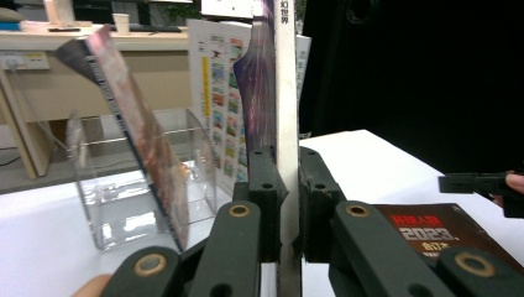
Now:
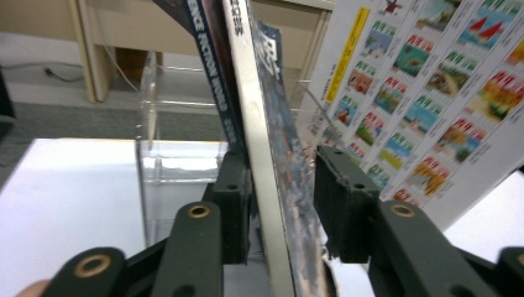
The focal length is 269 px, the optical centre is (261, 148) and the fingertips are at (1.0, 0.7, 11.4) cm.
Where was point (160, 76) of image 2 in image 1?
[84, 125]
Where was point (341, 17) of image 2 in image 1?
[195, 64]
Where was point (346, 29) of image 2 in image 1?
[200, 70]
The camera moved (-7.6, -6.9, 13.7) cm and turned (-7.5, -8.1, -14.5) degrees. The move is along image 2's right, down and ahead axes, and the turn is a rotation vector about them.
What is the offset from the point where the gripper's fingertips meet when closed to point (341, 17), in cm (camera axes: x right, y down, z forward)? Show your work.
Match in image 1: (195, 64)
Lens distortion: small
With the camera's turn undone = (195, 64) rotated by (7.5, 8.1, 14.5) degrees = (260, 16)
Parallax in x = 260 - 341 = -81 px
Pixels from centre = 260 - 261 = -1 px
Depth = (focal length * move right - pixels from centre * move ahead) / parallax = (269 * (-7.6) - (-1) * 13.7) / (-81) = (-2044.4 - (-13.7)) / (-81) = -2030.7 / (-81) = 25.1 cm
Right of the camera ~ 7.6 cm
Down from the camera ~ -12.3 cm
From the fingertips = (right, down, depth) - fingertips = (7.6, -12.3, 25.1) - (1.0, 0.7, 11.4) = (6.6, -13.0, 13.7) cm
Would the fingertips close on that exact spot? no
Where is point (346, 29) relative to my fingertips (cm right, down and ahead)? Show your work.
Match in image 1: (200, 70)
Lens distortion: small
With the camera's turn undone = (200, 70) rotated by (7.5, 8.1, 14.5) degrees = (263, 23)
Parallax in x = 263 - 346 = -83 px
Pixels from centre = 263 - 261 = 2 px
Depth = (focal length * move right - pixels from centre * move ahead) / parallax = (269 * (-7.6) - 2 * 13.7) / (-83) = (-2044.4 - 27.4) / (-83) = -2071.8 / (-83) = 25.0 cm
Right of the camera ~ 8.0 cm
Down from the camera ~ -11.2 cm
From the fingertips = (right, down, depth) - fingertips = (8.0, -11.2, 25.0) - (1.0, 0.7, 11.4) = (7.0, -11.9, 13.6) cm
Would the fingertips close on that exact spot? no
